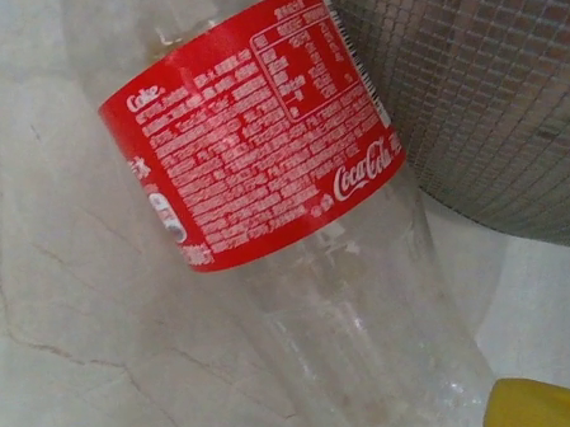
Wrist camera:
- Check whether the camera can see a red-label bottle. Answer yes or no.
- Yes
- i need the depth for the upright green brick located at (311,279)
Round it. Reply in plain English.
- I don't see the upright green brick anywhere in the frame.
